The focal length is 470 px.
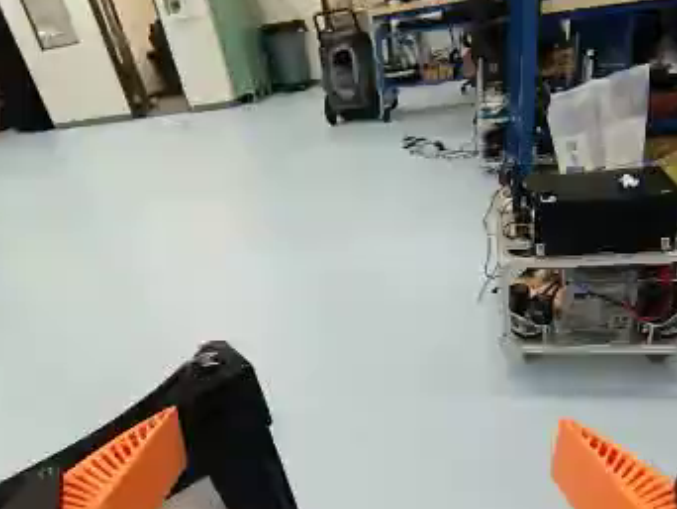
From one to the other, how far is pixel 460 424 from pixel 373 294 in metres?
0.765

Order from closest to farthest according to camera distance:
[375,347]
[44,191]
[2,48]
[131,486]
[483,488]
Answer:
[131,486], [483,488], [375,347], [44,191], [2,48]

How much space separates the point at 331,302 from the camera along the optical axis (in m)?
1.859

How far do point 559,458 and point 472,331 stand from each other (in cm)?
141.2

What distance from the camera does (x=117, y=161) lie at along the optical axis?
4.952 metres

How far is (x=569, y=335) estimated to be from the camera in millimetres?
1270

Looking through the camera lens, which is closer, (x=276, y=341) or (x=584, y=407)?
(x=584, y=407)

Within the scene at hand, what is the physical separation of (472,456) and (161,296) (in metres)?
1.582

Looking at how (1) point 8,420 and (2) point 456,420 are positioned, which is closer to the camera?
(2) point 456,420

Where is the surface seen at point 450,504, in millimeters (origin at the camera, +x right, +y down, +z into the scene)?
(249, 554, 971)

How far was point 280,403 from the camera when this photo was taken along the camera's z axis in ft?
4.535

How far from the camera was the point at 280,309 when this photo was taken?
1.872 m

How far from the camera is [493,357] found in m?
1.393

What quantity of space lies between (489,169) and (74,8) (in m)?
6.326

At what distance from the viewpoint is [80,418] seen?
58.54 inches

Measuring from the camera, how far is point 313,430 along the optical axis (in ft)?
4.109

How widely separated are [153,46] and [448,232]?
6320mm

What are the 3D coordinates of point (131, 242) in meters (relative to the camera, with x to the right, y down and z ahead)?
(-1.182, -0.052, 2.849)

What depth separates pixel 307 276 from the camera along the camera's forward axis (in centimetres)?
209.5

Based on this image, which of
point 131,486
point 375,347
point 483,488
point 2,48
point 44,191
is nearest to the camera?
point 131,486

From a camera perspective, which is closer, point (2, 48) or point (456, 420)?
point (456, 420)

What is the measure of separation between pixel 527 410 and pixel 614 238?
18.95 inches

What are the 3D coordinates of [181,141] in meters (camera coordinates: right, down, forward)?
(-1.651, -1.161, 5.369)
